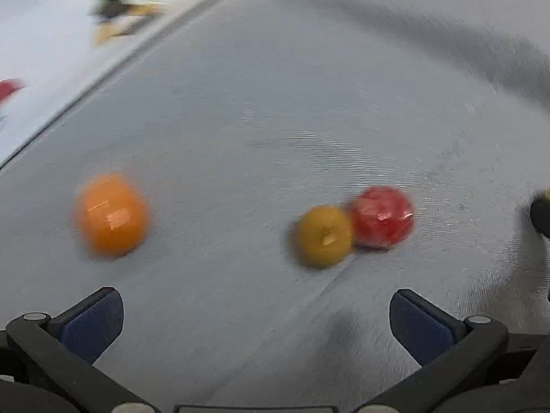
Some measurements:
[request] To crop away whatever lies beyond the orange fruit near <111, 214>, on the side opposite the small yellow fruit near <323, 235>, which edge of the image would you trim, right or left?
[reply] left
[request] Tap the orange fruit near <111, 214> on its left side, camera view. Does the orange fruit near <111, 214> end up farther or closer, relative to the small yellow fruit near <323, 235>?
[reply] closer
[request] In a 1x2 grid whose cells are indexed by increasing x, which cell contains the red fruit near <381, 217>, column 1 or column 0?
[reply] column 1
